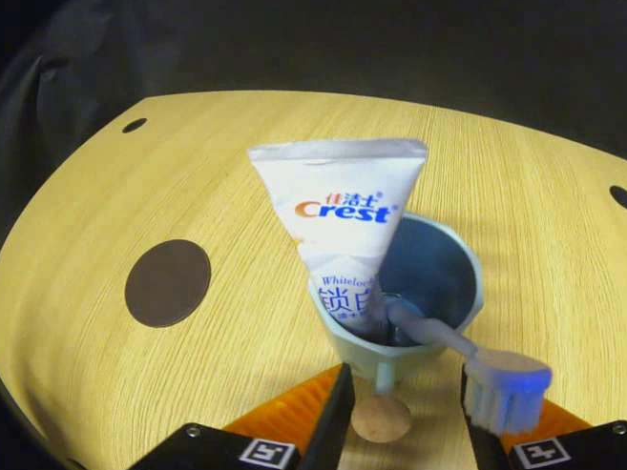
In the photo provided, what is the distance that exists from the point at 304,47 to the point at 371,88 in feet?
0.41

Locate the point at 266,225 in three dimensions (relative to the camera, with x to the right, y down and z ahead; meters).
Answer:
(-0.042, -0.010, 0.272)

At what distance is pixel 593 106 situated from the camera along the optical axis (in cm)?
24.9

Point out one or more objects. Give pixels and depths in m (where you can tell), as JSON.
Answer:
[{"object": "coaster", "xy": [167, 283], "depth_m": 0.246}, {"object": "cup", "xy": [459, 295]}, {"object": "tabletop", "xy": [602, 271], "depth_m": 0.189}, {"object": "toothbrush", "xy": [505, 398]}, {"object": "toothpaste", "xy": [340, 208]}]

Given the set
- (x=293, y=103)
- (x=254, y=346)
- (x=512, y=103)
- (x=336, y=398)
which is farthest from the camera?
(x=293, y=103)

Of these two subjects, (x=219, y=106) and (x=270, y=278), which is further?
(x=219, y=106)

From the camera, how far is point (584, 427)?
5.0 centimetres

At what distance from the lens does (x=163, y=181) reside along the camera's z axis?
0.34m

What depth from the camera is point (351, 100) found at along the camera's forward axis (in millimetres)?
417

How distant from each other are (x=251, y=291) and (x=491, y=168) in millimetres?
290

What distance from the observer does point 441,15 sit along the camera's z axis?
0.818ft

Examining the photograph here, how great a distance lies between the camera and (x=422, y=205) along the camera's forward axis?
270mm

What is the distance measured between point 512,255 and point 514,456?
8.39 inches

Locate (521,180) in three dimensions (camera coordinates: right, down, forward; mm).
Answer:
(227, -73, 280)

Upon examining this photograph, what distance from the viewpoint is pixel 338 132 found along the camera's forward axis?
364 mm

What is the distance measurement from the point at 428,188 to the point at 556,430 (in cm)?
26.7

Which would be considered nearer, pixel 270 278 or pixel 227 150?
pixel 270 278

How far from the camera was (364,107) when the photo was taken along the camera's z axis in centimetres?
40.2
